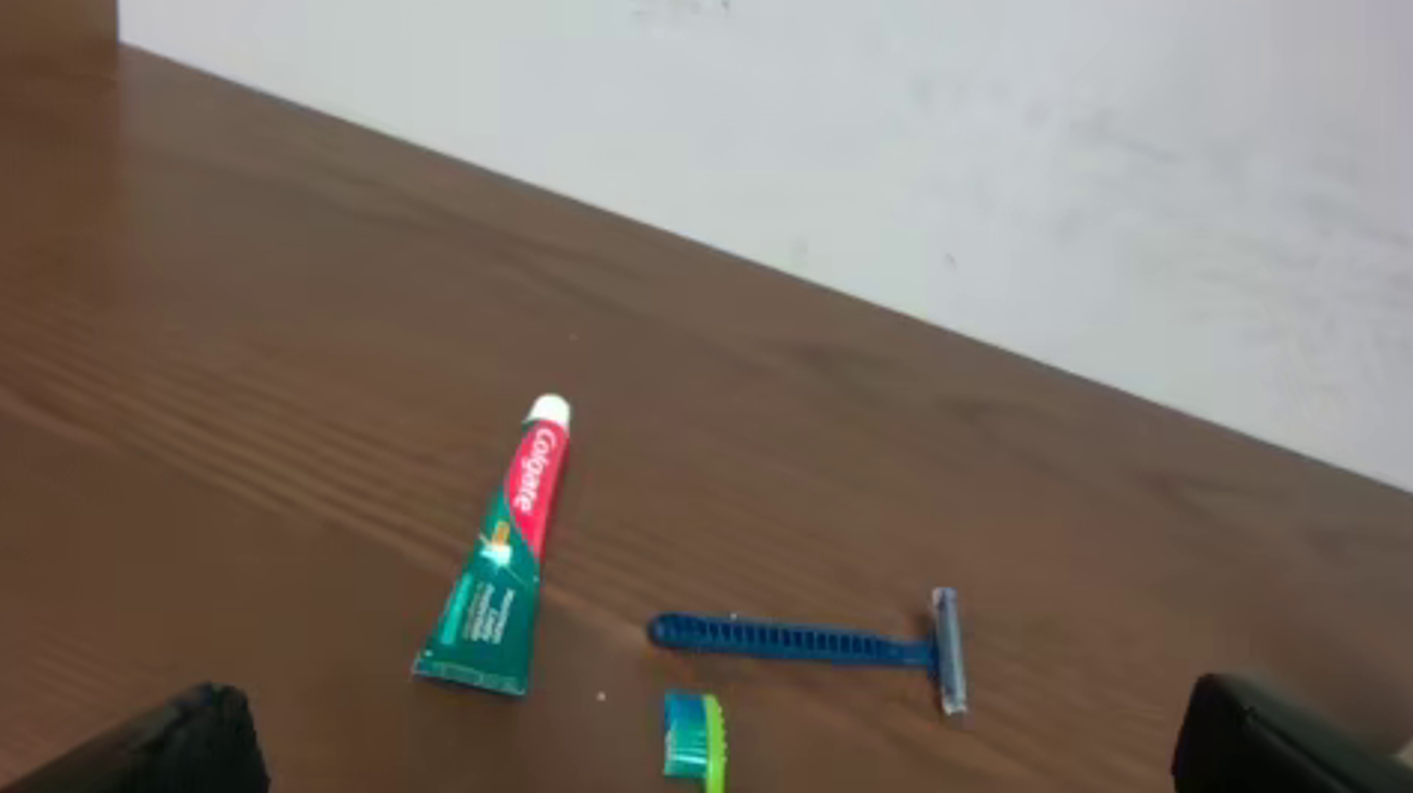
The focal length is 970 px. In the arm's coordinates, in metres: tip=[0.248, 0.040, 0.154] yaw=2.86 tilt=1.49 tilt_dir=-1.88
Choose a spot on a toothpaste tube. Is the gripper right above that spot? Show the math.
Toothpaste tube: pixel (481, 648)
Where the gripper would land: below the picture
Error right in the picture ≈ -0.023 m
Error up in the picture ≈ 0.149 m
Picture right, in the arm's axes = (cos(yaw), sin(yaw)) = (cos(2.86), sin(2.86)) = (-0.961, 0.278)
Picture up, in the arm's axes = (-sin(yaw), cos(yaw)) = (-0.278, -0.961)
Move = error right * picture right + error up * picture up = -0.023 * (-0.961, 0.278) + 0.149 * (-0.278, -0.961) = (-0.019, -0.150) m
Goal = tip + move = (0.248, 0.040) + (-0.019, -0.150) = (0.229, -0.110) m
Distance to move = sqrt((-0.019)^2 + (-0.150)^2) = 0.151 m
Lined up (within 0.02 m)? 0.151 >= 0.02, so no
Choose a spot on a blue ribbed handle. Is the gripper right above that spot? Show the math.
Blue ribbed handle: pixel (731, 636)
Where the gripper would land: below the picture
Error right in the picture ≈ 0.058 m
Error up in the picture ≈ 0.179 m
Picture right, in the arm's axes = (cos(yaw), sin(yaw)) = (cos(2.86), sin(2.86)) = (-0.961, 0.278)
Picture up, in the arm's axes = (-sin(yaw), cos(yaw)) = (-0.278, -0.961)
Move = error right * picture right + error up * picture up = 0.058 * (-0.961, 0.278) + 0.179 * (-0.278, -0.961) = (-0.106, -0.156) m
Goal = tip + move = (0.248, 0.040) + (-0.106, -0.156) = (0.142, -0.116) m
Distance to move = sqrt((-0.106)^2 + (-0.156)^2) = 0.189 m
Lined up (within 0.02 m)? 0.189 >= 0.02, so no
